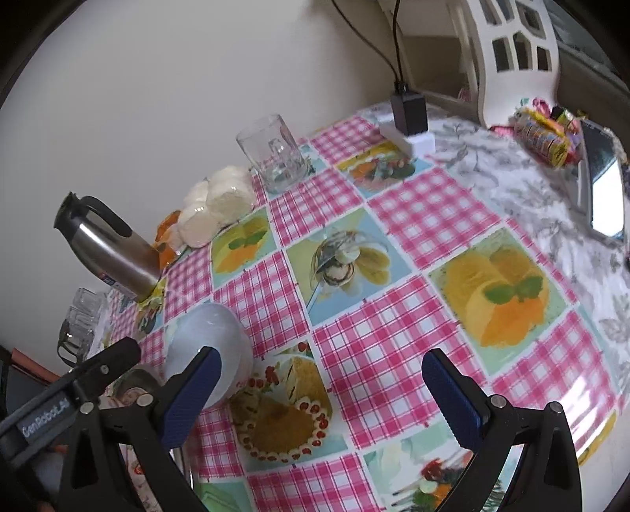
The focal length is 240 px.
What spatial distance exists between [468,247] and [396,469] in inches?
8.54

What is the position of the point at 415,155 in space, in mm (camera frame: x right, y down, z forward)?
(140, -178, 303)

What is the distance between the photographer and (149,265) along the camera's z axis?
1.328 ft

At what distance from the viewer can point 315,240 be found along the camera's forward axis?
0.968 feet

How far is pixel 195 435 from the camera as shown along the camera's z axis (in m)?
0.220

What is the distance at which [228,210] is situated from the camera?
0.368 metres

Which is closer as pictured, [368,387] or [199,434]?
[368,387]

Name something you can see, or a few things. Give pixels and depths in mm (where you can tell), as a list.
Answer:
- charger (410, 114): 261 mm
- small white bowl (213, 335): 249 mm
- phone (603, 185)
- white rack (508, 51)

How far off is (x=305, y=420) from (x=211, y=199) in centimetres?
33.7

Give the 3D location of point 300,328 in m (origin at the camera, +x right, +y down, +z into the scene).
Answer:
(-0.019, 0.052, 0.244)

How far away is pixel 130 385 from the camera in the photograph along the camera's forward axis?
0.230m

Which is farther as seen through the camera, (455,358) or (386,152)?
(386,152)

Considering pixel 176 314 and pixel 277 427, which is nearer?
pixel 277 427

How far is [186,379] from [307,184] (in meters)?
0.346

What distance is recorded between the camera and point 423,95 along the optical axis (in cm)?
23.9

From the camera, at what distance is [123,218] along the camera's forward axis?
1.510 ft

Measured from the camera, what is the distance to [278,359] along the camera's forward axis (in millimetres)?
236

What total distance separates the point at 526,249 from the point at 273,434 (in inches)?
12.48
